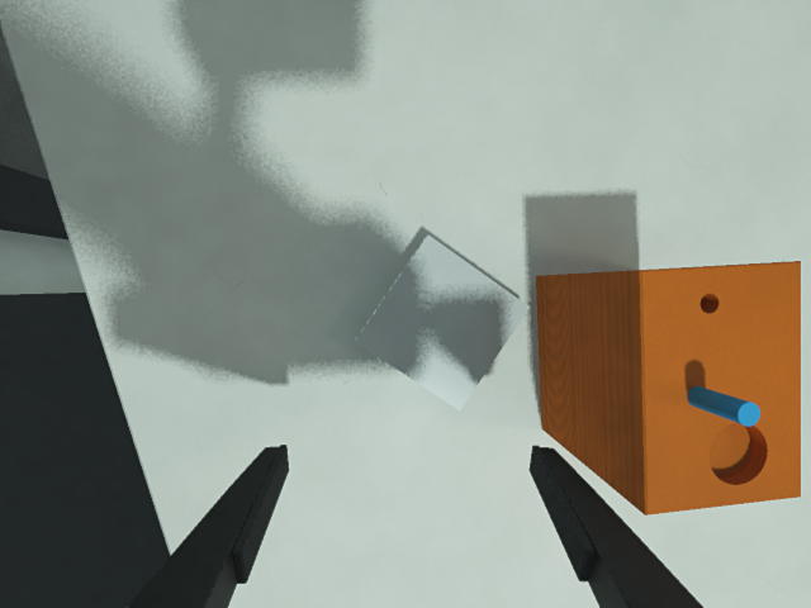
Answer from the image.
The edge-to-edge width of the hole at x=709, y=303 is 0.6 cm.
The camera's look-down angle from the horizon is 84°.
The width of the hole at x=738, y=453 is 1.8 cm.
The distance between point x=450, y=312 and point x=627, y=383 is 6.7 cm.
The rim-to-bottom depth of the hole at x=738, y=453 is 0.5 cm.
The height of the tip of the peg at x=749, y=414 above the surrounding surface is 1.5 cm.
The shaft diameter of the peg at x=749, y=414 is 0.6 cm.
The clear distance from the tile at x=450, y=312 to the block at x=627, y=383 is 0.7 cm.
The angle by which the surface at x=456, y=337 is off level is 0°.
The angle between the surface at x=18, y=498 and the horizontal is 90°.
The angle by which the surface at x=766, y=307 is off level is 0°.
